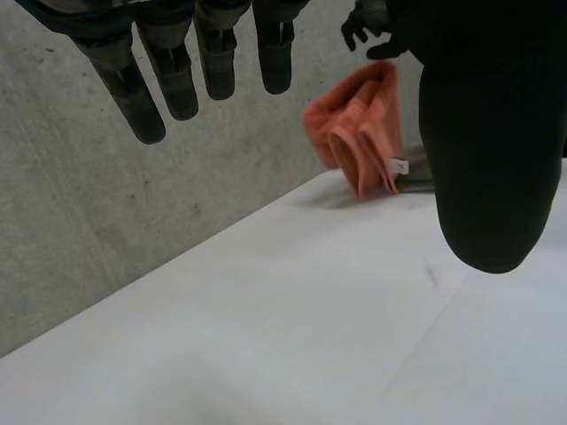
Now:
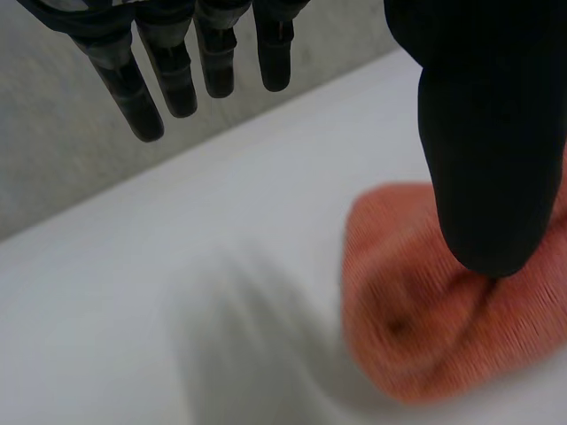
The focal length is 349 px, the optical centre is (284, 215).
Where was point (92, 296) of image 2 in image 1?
out of view
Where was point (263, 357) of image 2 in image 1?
out of view
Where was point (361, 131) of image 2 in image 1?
[247, 308]
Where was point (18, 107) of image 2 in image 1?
out of view
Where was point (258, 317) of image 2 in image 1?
out of view
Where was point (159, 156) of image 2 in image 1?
[19, 338]
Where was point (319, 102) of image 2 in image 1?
[209, 259]
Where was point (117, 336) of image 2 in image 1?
out of view
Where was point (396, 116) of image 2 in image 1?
[281, 287]
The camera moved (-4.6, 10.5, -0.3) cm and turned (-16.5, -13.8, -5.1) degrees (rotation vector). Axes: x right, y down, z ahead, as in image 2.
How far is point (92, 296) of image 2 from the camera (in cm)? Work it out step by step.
Match in image 1: out of view, so can't triangulate
Depth ≈ 35.7 cm
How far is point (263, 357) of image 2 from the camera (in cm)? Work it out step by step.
Match in image 1: out of view, so can't triangulate
Depth ≈ 23.5 cm
